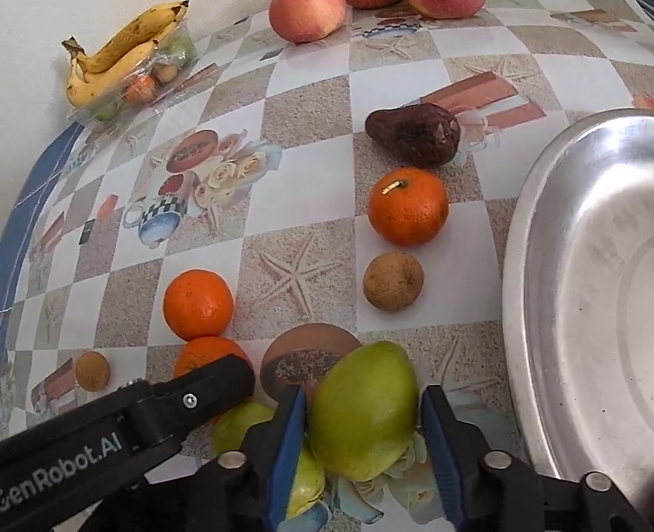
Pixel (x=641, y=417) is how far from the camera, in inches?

3.5

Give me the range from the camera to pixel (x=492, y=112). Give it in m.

0.174

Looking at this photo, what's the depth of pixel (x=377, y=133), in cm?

17.6

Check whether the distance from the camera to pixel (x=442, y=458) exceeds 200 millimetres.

No

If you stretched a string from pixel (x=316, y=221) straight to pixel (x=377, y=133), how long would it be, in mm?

58

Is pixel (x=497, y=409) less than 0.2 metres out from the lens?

Yes

